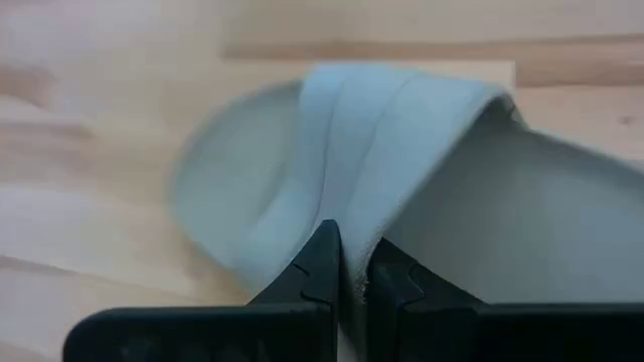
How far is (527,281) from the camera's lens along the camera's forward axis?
0.13 m

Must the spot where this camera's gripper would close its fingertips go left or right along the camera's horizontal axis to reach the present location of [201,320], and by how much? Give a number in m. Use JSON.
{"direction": "left", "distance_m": 0.023}

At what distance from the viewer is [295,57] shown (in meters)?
0.18

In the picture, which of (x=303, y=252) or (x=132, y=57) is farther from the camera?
(x=132, y=57)

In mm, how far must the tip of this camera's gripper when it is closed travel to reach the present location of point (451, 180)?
60

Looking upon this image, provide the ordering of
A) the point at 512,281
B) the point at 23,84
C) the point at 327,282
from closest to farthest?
the point at 327,282
the point at 512,281
the point at 23,84

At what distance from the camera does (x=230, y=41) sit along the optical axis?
0.20 m

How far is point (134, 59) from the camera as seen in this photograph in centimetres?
21.3

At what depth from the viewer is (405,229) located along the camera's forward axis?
0.14 m

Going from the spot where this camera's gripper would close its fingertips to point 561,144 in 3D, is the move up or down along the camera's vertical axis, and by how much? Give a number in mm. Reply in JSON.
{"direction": "up", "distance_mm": 34}

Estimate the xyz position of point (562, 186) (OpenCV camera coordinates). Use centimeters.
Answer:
(10.2, 0.3, 13.7)

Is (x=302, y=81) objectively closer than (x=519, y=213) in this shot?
No

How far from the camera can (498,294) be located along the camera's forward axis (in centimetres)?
13.4

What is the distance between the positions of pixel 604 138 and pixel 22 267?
1.053ft

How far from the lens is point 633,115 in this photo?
0.14m

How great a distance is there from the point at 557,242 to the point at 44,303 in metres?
0.27

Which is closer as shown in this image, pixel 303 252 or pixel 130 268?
pixel 303 252

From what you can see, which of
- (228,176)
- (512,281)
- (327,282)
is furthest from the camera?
(228,176)

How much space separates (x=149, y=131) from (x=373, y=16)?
0.480 ft

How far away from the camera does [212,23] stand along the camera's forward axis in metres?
0.20

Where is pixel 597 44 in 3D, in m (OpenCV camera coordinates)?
(0.124, -0.061, 0.145)

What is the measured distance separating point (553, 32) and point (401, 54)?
0.226 feet

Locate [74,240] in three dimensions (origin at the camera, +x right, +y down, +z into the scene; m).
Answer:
(-0.148, 0.037, 0.196)

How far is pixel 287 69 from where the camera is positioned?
0.18 meters

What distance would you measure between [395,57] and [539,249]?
0.363ft

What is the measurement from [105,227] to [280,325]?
0.655ft

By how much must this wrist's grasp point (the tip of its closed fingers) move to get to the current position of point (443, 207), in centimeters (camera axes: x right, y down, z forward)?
(4.3, -0.6, 3.3)
